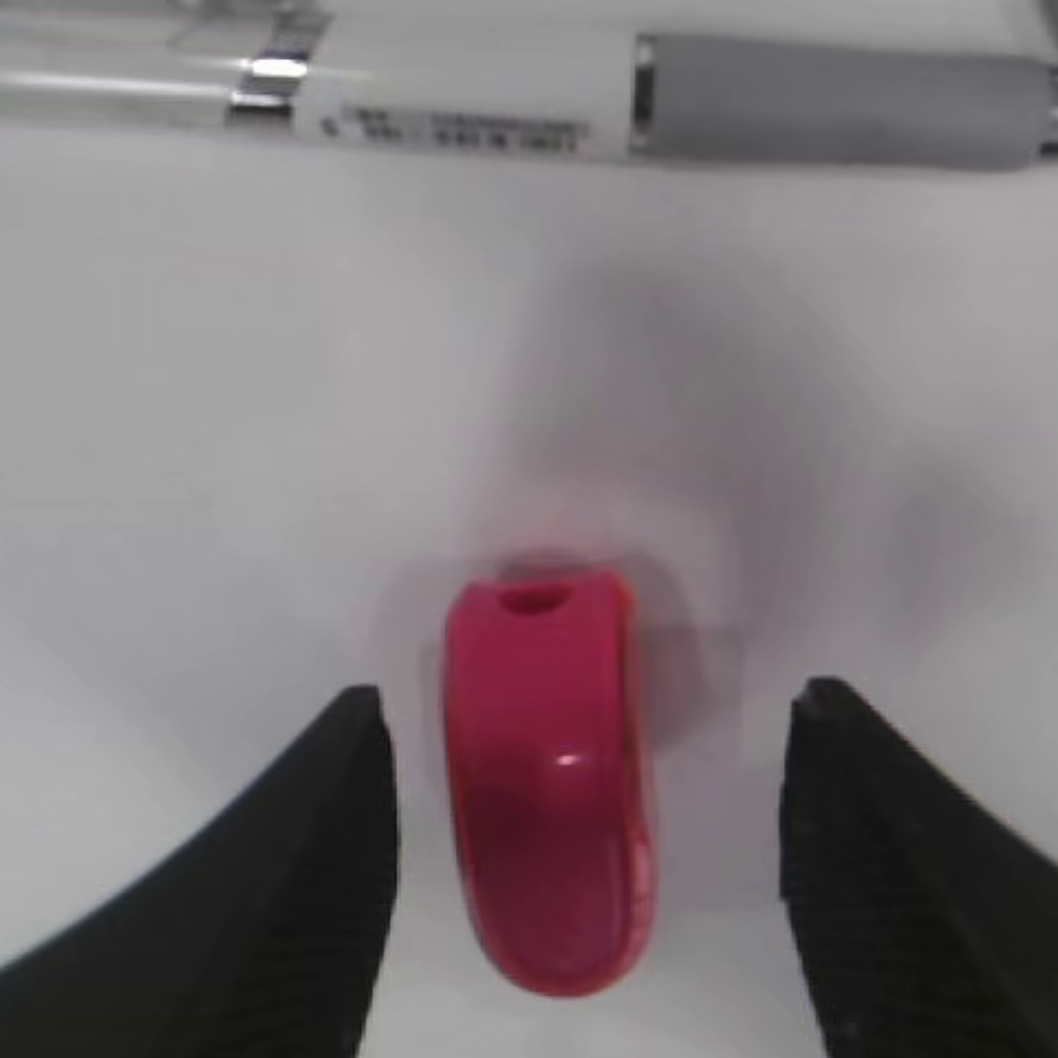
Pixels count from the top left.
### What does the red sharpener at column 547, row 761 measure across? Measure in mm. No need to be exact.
20 millimetres

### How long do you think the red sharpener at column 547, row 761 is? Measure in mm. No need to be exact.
42 millimetres

